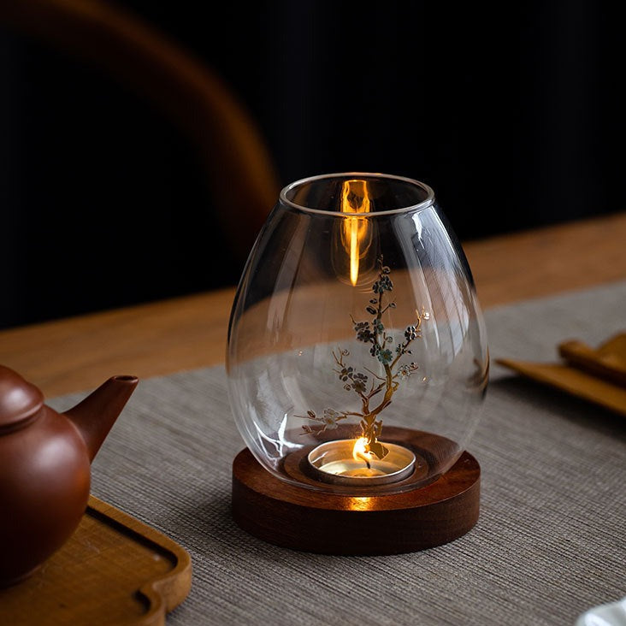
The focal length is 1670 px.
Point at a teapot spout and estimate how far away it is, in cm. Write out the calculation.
Pixel: (101, 410)
Edge pixels: (83, 438), (126, 376)
Span in pixels = sqrt((126 - 83)**2 + (438 - 376)**2) = 75 px
True span ~ 2.5 cm
Depth = focal length * true span / span in pixels = 1670 * 2.5 / 75 = 55.7 cm
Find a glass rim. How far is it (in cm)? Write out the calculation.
Pixel: (359, 175)
Edge pixels: (279, 194), (433, 194)
Span in pixels = 433 - 279 = 154 px
True span ~ 5.6 cm
Depth = focal length * true span / span in pixels = 1670 * 5.6 / 154 = 60.7 cm
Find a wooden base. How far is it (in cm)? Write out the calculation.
Pixel: (354, 511)
Edge pixels: (233, 510), (477, 513)
Span in pixels = sqrt((477 - 233)**2 + (513 - 510)**2) = 244 px
True span ~ 8.7 cm
Depth = focal length * true span / span in pixels = 1670 * 8.7 / 244 = 59.5 cm
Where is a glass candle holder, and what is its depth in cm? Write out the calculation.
Pixel: (357, 339)
Edge pixels: (357, 173), (357, 493)
Span in pixels = 493 - 173 = 320 px
True span ~ 11.6 cm
Depth = focal length * true span / span in pixels = 1670 * 11.6 / 320 = 60.5 cm
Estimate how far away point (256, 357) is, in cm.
60.5
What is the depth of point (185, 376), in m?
0.767
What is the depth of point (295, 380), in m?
0.604
